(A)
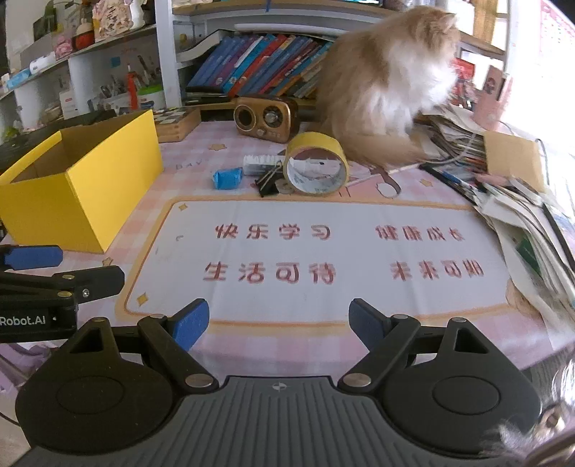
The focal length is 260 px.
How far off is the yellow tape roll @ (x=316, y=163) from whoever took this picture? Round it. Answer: approx. 45 cm
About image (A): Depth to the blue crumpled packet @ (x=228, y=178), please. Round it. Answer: approx. 37 cm
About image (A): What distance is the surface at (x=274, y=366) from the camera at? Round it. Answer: approx. 20 cm
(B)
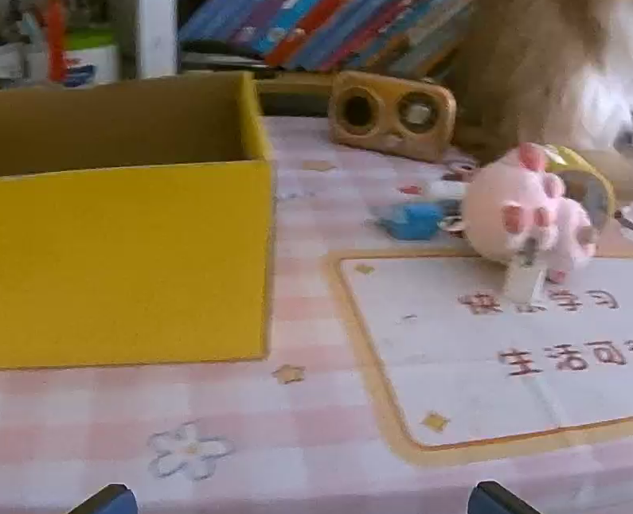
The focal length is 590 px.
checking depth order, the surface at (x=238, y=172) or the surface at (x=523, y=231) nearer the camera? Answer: the surface at (x=238, y=172)
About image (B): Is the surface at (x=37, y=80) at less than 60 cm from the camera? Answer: no
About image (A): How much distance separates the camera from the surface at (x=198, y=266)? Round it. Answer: approx. 28 cm
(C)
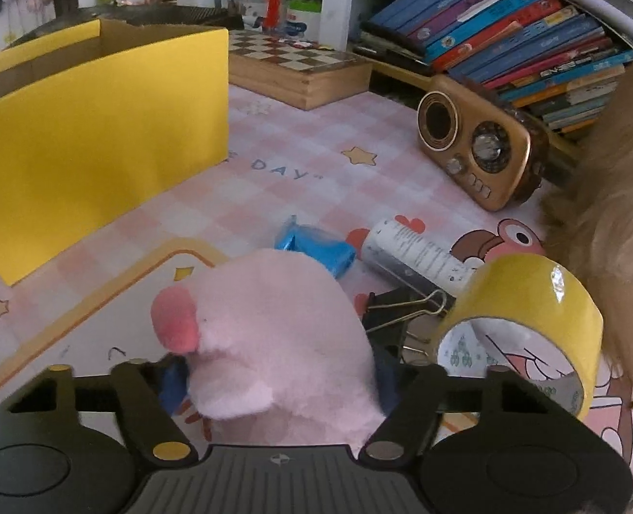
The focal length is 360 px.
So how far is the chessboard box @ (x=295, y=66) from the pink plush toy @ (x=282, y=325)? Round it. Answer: approx. 37 cm
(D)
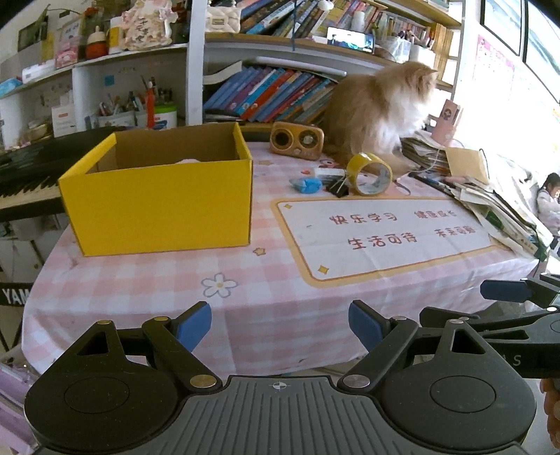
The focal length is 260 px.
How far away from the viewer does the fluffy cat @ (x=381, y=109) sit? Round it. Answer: approx. 59 cm
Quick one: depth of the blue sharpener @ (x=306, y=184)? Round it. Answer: approx. 47 cm
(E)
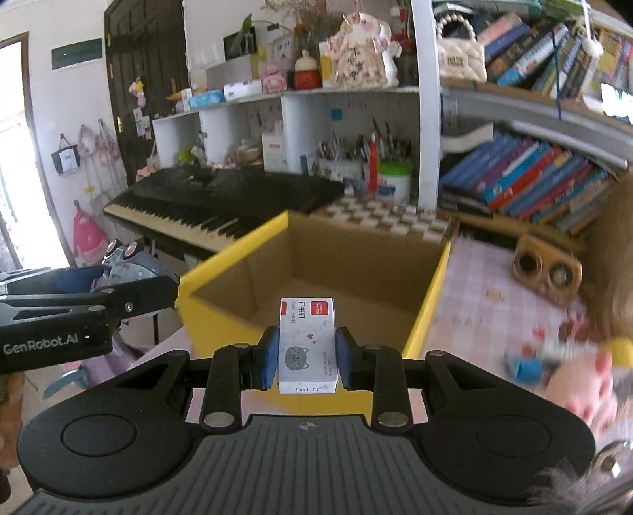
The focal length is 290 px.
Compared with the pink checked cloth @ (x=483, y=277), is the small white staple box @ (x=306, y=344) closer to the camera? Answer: yes
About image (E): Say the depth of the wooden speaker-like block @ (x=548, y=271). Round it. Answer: approx. 35 cm
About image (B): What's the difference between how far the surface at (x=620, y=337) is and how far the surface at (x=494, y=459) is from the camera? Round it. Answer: approx. 10 cm
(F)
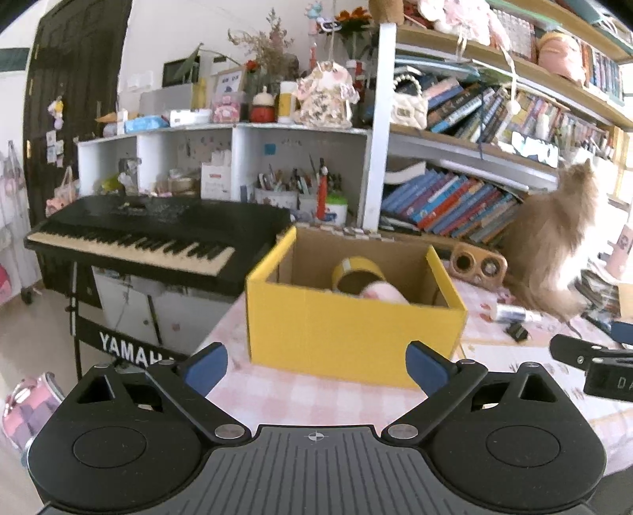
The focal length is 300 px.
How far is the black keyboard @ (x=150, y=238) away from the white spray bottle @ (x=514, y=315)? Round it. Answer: approx. 83 cm
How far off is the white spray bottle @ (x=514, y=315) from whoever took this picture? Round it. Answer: approx. 46 cm
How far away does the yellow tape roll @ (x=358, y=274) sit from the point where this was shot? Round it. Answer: approx. 46 cm
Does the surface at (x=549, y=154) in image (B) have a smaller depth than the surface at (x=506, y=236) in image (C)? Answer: no
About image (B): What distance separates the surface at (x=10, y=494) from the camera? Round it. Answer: approx. 23 cm
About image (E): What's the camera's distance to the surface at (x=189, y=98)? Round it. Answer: approx. 97 cm
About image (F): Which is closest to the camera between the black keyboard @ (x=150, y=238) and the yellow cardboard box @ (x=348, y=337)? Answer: the yellow cardboard box
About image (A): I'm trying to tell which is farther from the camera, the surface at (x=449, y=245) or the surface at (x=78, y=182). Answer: the surface at (x=449, y=245)
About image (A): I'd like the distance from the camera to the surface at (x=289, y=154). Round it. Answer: approx. 33 cm
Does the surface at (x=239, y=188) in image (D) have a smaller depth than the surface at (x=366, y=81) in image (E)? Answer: yes
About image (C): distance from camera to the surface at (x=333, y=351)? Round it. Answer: approx. 10 cm
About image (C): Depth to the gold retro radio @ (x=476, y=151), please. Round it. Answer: approx. 29 cm
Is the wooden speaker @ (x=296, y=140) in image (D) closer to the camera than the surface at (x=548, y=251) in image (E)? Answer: no
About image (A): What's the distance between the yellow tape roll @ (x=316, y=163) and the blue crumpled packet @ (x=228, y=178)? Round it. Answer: approx. 16 cm
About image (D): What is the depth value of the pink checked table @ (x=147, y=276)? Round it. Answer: approx. 28 cm
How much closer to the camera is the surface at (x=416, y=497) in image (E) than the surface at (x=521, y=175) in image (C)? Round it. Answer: 23 cm
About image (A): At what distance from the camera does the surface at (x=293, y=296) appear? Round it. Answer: approx. 25 cm
